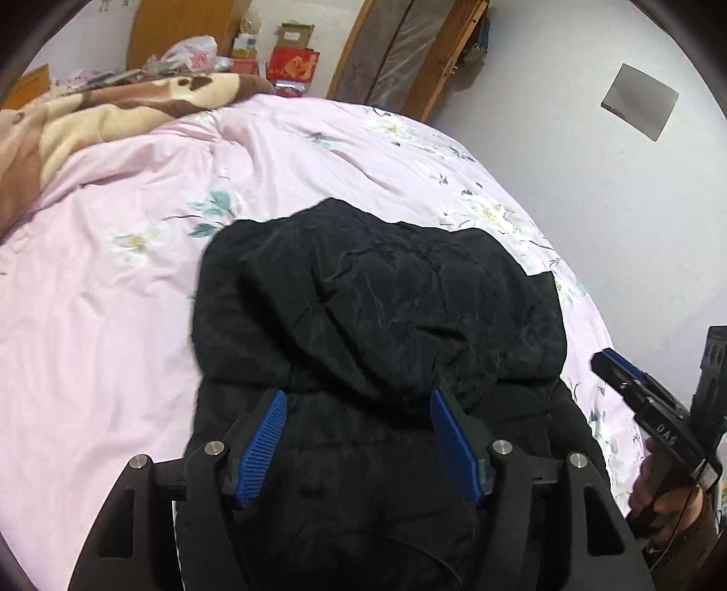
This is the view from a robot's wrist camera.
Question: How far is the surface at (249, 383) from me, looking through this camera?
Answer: I'd say 21.6 centimeters.

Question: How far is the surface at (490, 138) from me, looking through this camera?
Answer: I'd say 148.8 centimeters.

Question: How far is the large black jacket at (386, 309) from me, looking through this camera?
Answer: I'd say 22.0 centimeters.

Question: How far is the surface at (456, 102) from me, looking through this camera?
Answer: I'd say 175.8 centimeters.

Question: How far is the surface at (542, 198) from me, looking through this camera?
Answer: I'd say 118.3 centimeters.

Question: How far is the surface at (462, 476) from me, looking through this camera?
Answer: I'd say 7.0 centimeters.

